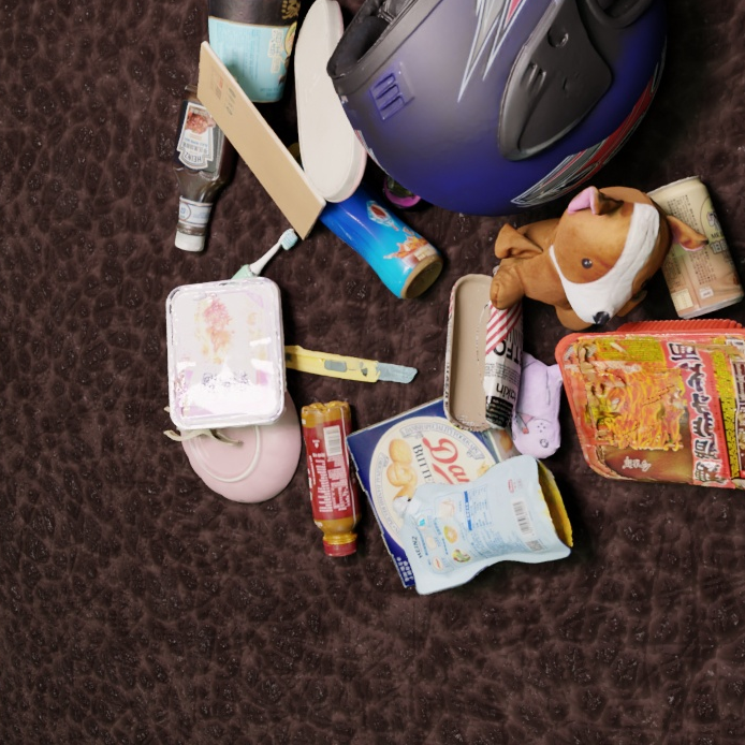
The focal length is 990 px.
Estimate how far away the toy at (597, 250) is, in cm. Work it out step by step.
Edges: (491, 306), (680, 220)
Physical size parallel to the image plane ≈ 18.3 cm
Size in the image = √((680 - 491)² + (306 - 220)²) = 208 px
Depth = focal length × physical size / size in the image = 990 × 18.3 / 208 = 87.1 cm
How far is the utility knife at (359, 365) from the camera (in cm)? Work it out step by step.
Edges: (285, 356), (412, 380)
Physical size parallel to the image plane ≈ 14.9 cm
Size in the image = √((412 - 285)² + (380 - 356)²) = 129 px
Depth = focal length × physical size / size in the image = 990 × 14.9 / 129 = 114.3 cm
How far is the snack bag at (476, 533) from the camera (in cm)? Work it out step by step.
Edges: (404, 549), (562, 500)
Physical size parallel to the image plane ≈ 16.9 cm
Size in the image = √((562 - 404)² + (549 - 500)²) = 165 px
Depth = focal length × physical size / size in the image = 990 × 16.9 / 165 = 101.4 cm
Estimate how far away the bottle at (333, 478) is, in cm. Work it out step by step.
Edges: (325, 403), (337, 556)
Physical size parallel to the image plane ≈ 17.8 cm
Size in the image = √((337 - 325)² + (556 - 403)²) = 153 px
Depth = focal length × physical size / size in the image = 990 × 17.8 / 153 = 115.2 cm
